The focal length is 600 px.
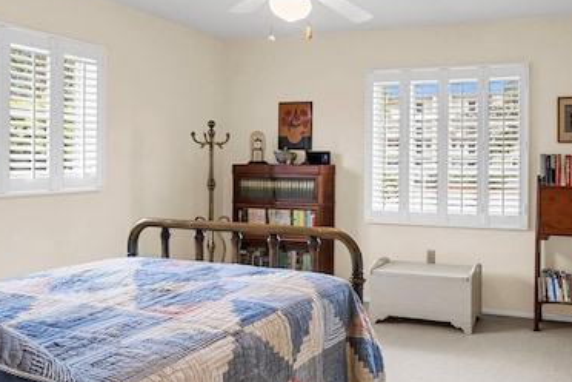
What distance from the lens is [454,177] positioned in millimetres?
5140

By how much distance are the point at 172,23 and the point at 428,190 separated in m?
2.65

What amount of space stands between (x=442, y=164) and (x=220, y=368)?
3.77 m

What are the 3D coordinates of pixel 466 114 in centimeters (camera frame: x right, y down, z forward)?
(155, -65, 507)

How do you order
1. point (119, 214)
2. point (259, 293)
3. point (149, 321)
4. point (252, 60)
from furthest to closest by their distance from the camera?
point (252, 60)
point (119, 214)
point (259, 293)
point (149, 321)

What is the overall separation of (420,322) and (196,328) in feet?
10.9

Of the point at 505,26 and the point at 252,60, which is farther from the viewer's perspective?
the point at 252,60

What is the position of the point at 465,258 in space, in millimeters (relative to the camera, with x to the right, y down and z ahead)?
(1546, 575, 5152)

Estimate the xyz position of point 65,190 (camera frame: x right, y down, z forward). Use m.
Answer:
(-1.51, -0.01, 4.27)

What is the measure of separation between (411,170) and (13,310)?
380 cm

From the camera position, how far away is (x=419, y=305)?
473 centimetres

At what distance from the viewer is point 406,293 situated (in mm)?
4790

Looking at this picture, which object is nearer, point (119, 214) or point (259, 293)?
point (259, 293)

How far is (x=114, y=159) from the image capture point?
4.72 m

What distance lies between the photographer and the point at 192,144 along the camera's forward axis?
223 inches

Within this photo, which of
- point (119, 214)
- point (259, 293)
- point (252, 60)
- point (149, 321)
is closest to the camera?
point (149, 321)

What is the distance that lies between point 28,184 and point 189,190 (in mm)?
1831

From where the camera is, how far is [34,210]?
160 inches

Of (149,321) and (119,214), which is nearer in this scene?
(149,321)

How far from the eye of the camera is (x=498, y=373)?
12.2 ft

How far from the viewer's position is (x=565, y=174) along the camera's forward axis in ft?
14.9

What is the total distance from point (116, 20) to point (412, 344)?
129 inches

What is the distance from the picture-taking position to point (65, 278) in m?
2.69
